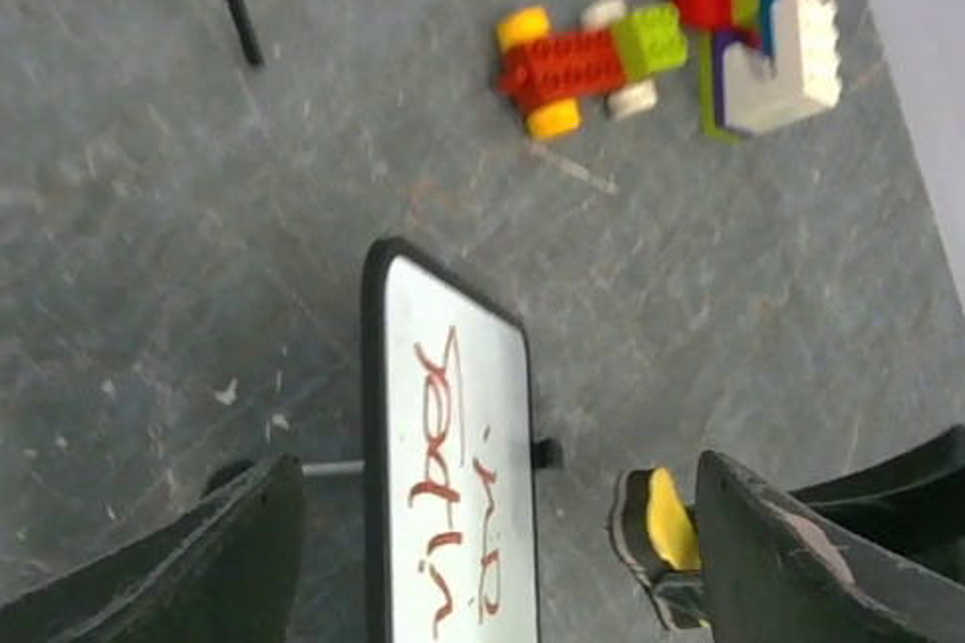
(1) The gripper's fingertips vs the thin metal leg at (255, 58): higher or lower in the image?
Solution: lower
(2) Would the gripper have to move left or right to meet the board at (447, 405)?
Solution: left
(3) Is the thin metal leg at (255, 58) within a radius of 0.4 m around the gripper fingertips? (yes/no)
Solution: yes
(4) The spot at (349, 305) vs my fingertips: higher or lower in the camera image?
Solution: higher
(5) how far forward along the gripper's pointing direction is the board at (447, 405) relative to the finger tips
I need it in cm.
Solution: 8.0 cm
